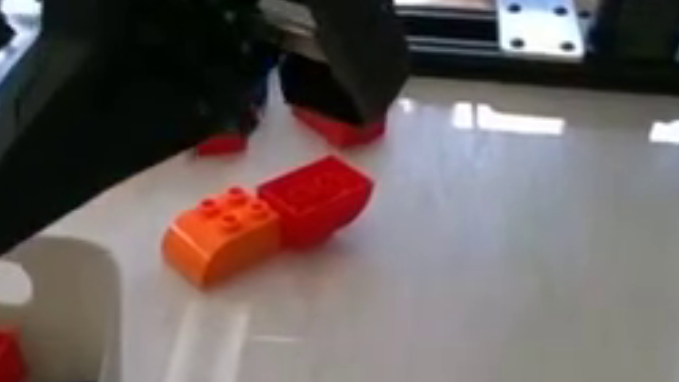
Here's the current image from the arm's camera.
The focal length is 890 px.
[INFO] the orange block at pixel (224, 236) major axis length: 5 cm
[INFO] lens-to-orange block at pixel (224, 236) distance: 40 cm
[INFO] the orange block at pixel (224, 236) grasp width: 4 cm
